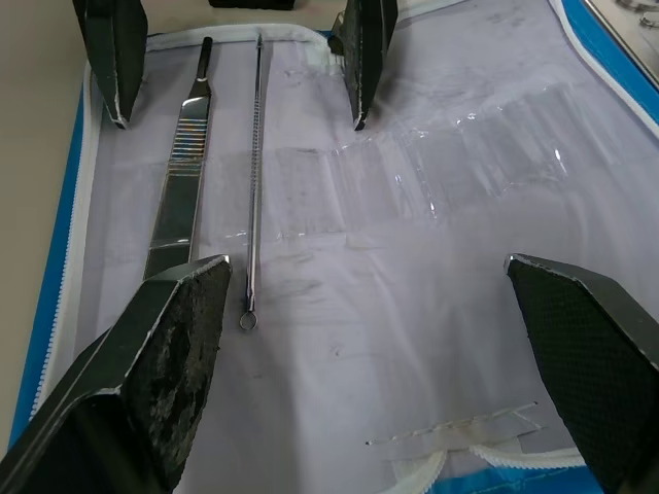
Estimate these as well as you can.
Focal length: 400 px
What's the depth to point (141,78)? In centimeters, please. Just the number. Answer: 13.5
How much distance separates the camera from point (146,148)? In centimeters, please. Just the number. Answer: 12.4
Tell me the distance between the camera and point (534,67). In centimeters, please. Just the number. Answer: 13.8
Would point (38,246) be more than 9 centimeters from the camera in this shot? Answer: Yes
Compute the depth of point (303,339) in camera coordinates. In centimeters, please. Just the number. Answer: 9.7
